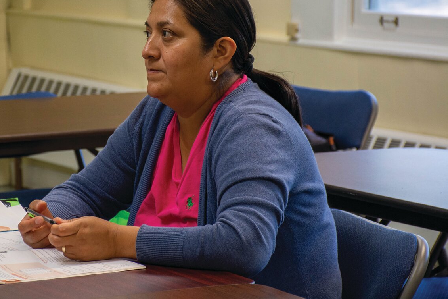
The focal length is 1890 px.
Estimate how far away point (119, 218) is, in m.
3.61
